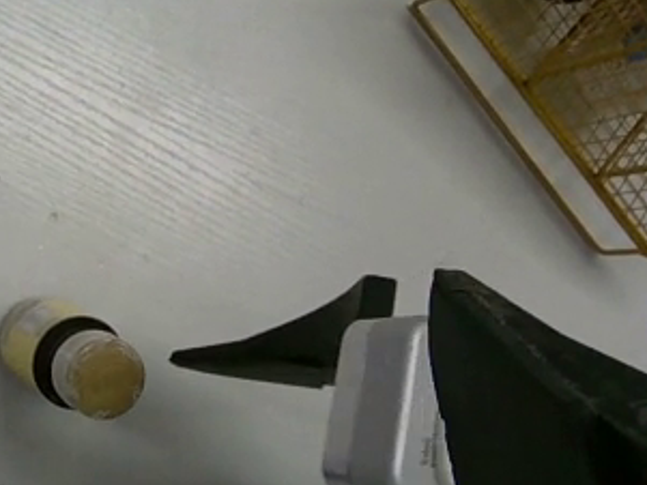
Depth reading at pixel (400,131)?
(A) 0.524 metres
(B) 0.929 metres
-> A
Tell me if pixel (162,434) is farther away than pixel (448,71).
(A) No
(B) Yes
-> A
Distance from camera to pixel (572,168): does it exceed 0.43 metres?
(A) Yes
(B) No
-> A
